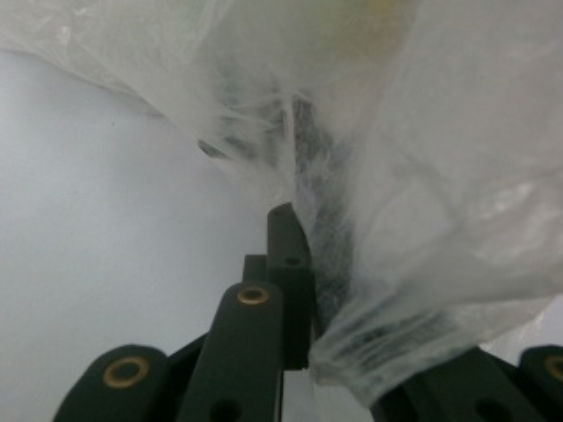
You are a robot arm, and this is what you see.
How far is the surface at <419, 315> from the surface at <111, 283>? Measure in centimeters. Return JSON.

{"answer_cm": 8.6}

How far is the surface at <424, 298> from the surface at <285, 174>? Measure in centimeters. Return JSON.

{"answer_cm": 5.6}

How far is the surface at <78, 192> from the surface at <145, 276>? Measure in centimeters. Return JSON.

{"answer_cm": 3.5}

